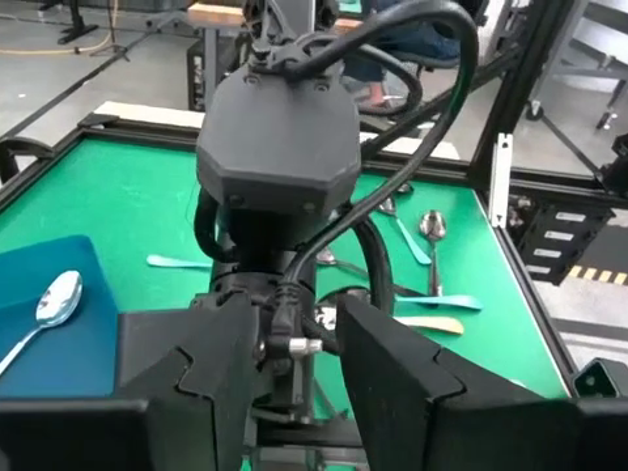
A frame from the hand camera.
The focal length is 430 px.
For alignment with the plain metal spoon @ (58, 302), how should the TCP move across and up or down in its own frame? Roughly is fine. Shift 9 in left and 6 in down.
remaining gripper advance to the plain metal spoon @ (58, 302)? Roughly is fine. It's 12 in.
